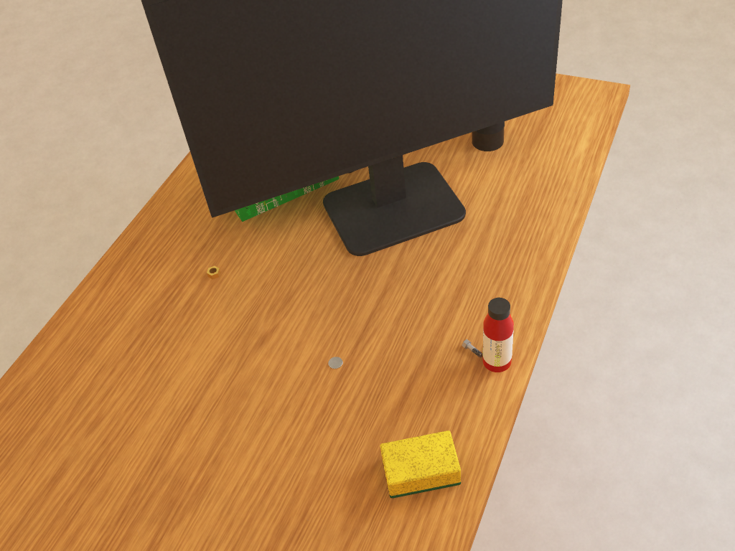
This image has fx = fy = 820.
I'm wondering how far the coin seen at 335,362 is from the monitor seen at 349,97.
Straight line: 40 cm.
I'm wondering how far the nut seen at 212,270 is from the sponge seen at 420,464.
Straight line: 53 cm.
I'm wondering how far pixel 576,281 is from pixel 301,417.
Straight line: 121 cm.
I'm wondering how far pixel 382,530 is from pixel 397,466.
Straight line: 8 cm.
